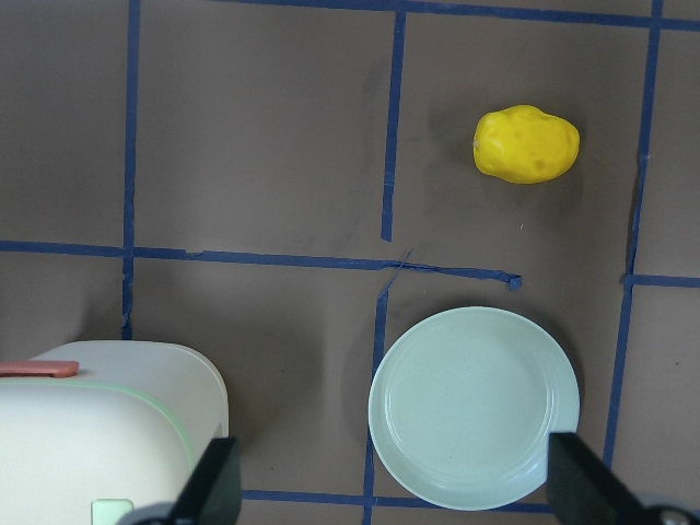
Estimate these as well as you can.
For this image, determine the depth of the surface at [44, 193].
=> 18.5 in or so.
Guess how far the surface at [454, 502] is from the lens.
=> It's about 18.9 in away.
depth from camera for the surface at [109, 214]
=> Around 18.6 in.
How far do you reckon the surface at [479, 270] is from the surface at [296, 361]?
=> About 7.7 in.
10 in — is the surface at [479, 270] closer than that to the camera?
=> No
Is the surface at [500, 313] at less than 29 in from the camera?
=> Yes
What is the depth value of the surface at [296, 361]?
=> About 19.2 in.
